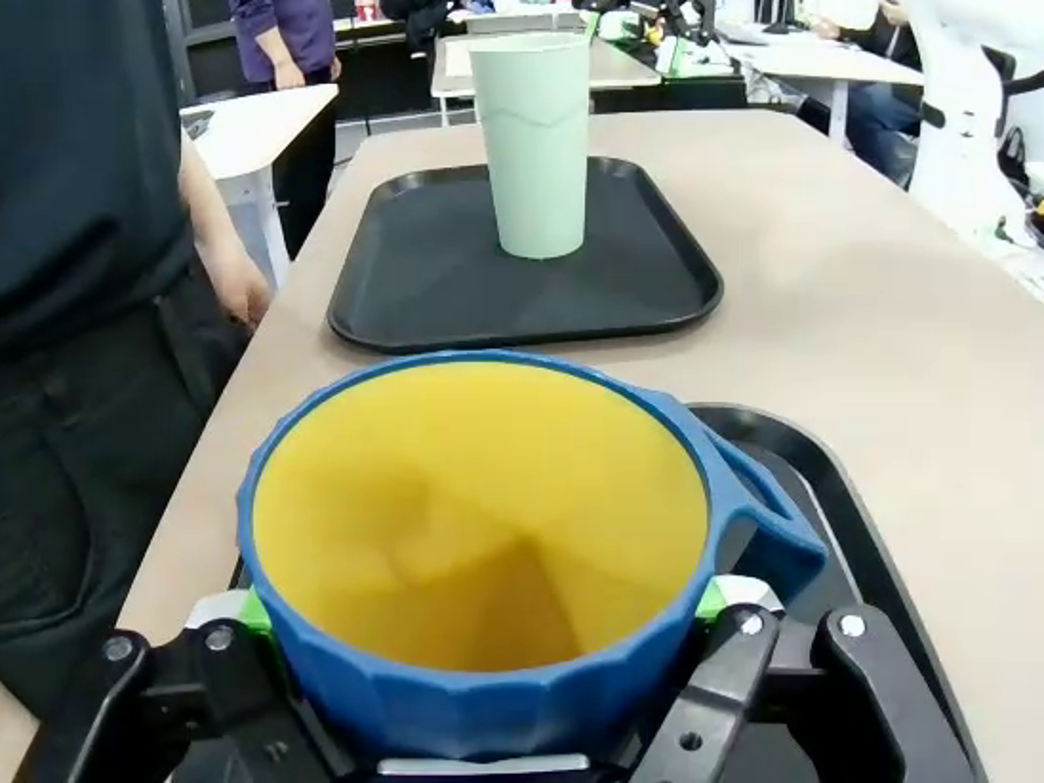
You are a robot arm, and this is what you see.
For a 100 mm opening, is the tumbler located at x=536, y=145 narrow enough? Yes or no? Yes.
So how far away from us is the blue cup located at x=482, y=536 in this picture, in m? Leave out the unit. 0.15
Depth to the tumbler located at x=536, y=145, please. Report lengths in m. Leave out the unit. 0.47
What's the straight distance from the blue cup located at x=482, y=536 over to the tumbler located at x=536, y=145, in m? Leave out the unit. 0.37
